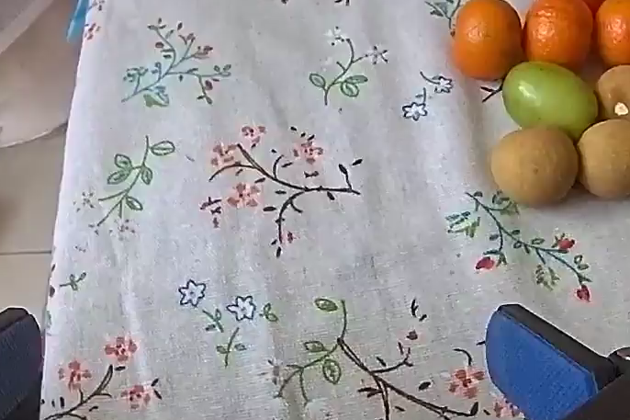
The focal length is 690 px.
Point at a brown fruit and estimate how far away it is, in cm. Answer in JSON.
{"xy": [532, 165], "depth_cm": 21.4}
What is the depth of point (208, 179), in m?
0.255
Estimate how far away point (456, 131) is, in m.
0.247
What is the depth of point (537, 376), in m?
0.113
